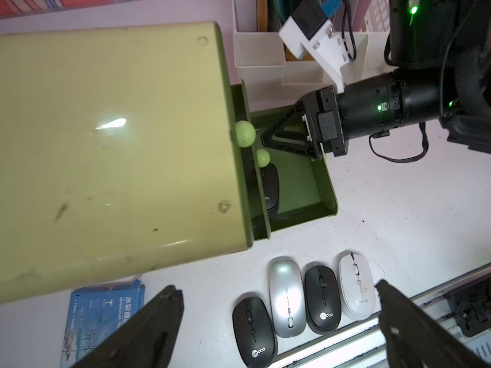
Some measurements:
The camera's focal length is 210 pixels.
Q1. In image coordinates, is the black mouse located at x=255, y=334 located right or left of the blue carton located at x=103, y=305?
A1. right

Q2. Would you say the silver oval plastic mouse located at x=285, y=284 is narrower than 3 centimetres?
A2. No

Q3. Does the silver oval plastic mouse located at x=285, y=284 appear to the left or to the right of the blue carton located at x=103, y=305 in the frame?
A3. right

